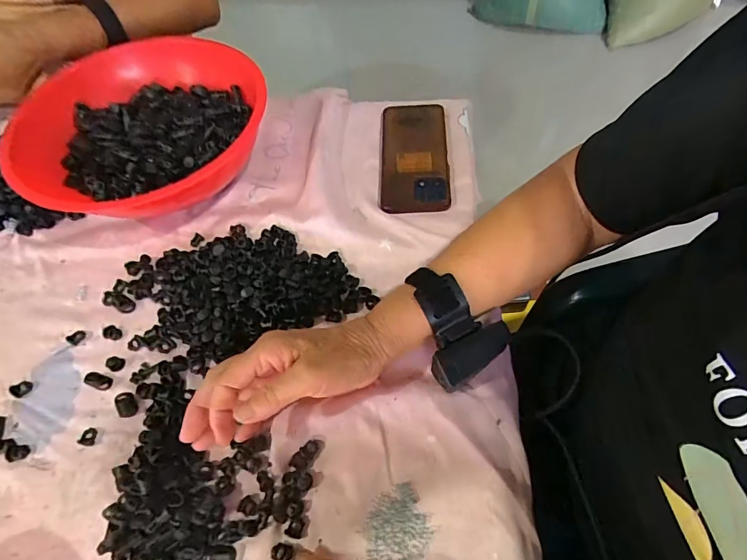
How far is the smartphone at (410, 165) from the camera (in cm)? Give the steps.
Opposite edges: (411, 104), (415, 213)
Real size across the line of sight ~ 12.7 cm
Size in pixels = sqrt((415 - 411)**2 + (213 - 104)**2) = 109 px
Focal length ~ 410 px
Distance = focal length * real size / size in pixels = 410 * 12.7 / 109 = 47.8 cm
